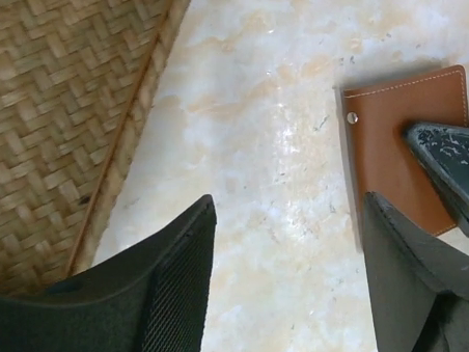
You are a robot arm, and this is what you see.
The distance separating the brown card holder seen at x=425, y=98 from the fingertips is 0.146 meters.
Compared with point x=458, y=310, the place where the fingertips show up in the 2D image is higher.
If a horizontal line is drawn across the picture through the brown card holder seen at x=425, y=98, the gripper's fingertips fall below it.
